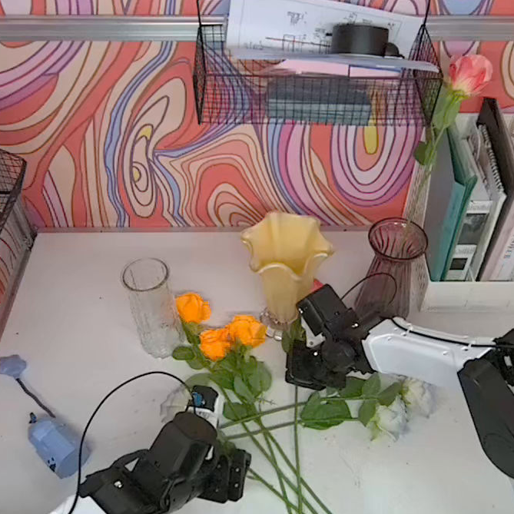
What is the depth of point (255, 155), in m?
1.13
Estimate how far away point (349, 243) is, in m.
0.91
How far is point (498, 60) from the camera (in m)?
0.99
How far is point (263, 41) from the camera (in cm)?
88.3
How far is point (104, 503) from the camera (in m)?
0.59
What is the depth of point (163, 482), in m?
0.63
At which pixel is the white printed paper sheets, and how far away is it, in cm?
(260, 21), 86.9 cm
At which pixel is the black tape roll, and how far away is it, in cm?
(368, 39), 83.7 cm
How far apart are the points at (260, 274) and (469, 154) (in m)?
0.44
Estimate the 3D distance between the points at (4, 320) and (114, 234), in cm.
28.6
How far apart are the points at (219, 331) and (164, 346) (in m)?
0.10
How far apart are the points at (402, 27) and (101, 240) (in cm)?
75.5
